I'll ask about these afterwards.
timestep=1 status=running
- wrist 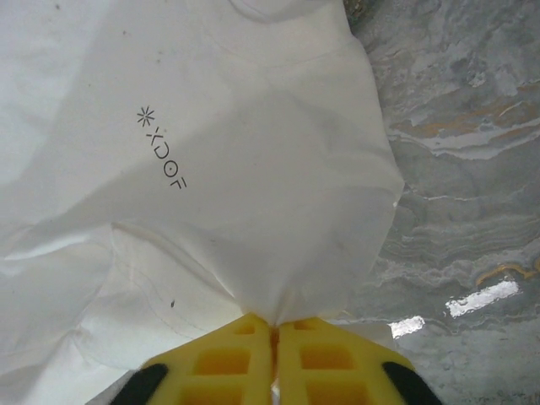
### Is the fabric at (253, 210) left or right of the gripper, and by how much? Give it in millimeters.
left: 14

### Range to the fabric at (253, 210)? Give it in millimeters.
251

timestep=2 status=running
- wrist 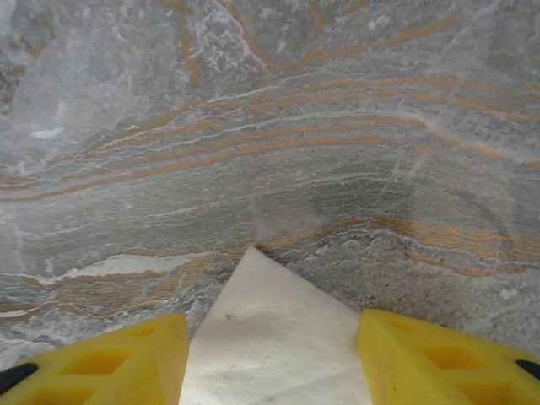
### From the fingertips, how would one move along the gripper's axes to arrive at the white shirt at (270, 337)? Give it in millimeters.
left: 1; down: 8; forward: 3

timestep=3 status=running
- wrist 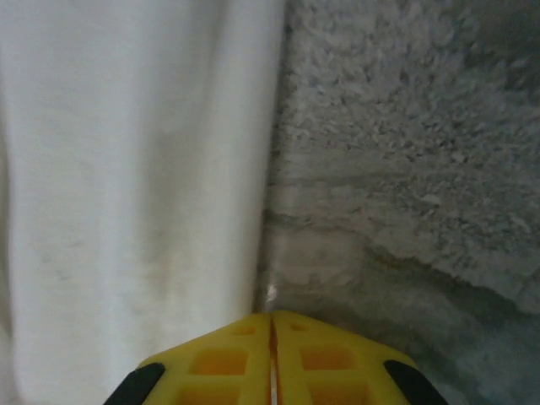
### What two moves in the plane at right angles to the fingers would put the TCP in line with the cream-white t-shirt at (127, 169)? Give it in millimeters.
left: 46; up: 38

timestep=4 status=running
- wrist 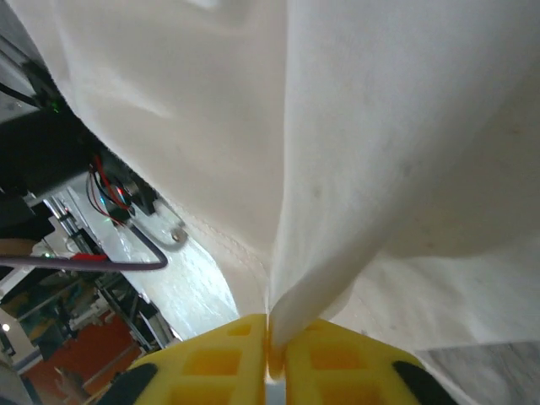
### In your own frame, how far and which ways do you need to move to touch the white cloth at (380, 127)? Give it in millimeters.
right: 25; up: 55; forward: 10

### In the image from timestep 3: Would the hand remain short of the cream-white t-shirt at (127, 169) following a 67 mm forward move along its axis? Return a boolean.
False

